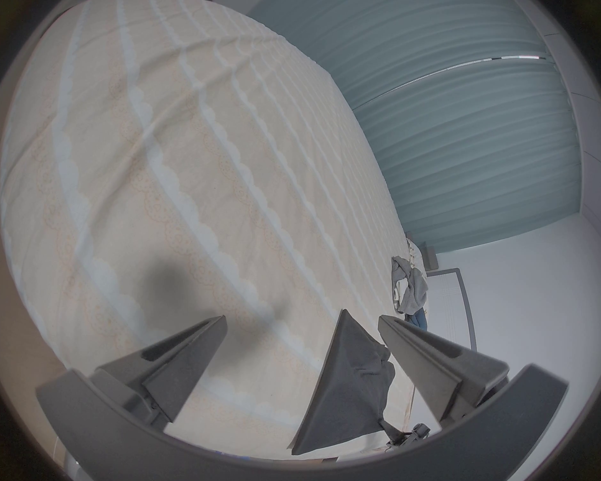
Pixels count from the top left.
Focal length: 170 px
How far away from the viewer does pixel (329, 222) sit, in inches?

About 11.1 inches.

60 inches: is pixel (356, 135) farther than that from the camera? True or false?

False.

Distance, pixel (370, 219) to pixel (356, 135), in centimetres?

About 52.8 centimetres.

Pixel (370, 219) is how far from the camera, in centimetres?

About 49.6 centimetres.

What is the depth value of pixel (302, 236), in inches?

About 8.6 inches.

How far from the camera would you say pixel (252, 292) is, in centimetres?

About 14.4 centimetres.

